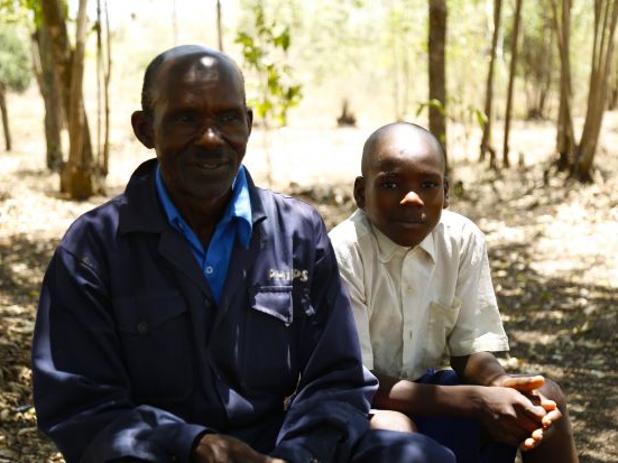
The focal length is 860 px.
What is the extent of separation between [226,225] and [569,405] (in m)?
2.68

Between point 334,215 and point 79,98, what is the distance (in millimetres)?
3213

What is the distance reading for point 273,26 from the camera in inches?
371

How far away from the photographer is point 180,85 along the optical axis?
213cm

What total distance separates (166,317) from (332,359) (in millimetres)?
442

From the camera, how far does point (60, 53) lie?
9.82m

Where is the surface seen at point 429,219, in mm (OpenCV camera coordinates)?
(365, -37, 2618)

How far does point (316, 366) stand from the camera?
221 cm

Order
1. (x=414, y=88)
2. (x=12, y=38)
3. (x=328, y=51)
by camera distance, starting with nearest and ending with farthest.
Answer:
(x=414, y=88)
(x=328, y=51)
(x=12, y=38)

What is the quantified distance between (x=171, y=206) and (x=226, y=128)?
0.24 meters

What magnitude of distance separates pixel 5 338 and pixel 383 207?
2881 millimetres

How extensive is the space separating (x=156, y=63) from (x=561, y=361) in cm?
351

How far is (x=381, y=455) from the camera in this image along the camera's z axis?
2.06 metres

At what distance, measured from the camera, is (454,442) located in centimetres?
253

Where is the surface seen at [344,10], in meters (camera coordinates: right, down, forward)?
(1.16, -7.15, 27.88)

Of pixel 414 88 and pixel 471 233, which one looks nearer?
pixel 471 233

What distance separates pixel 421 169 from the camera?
2.61 m

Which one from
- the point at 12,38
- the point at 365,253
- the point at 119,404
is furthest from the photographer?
the point at 12,38

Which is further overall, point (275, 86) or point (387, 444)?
point (275, 86)

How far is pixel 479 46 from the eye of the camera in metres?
16.1

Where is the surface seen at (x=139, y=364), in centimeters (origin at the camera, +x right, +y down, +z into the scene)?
(-41, 33, 210)

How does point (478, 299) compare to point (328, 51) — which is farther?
point (328, 51)

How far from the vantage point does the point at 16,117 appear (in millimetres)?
26404
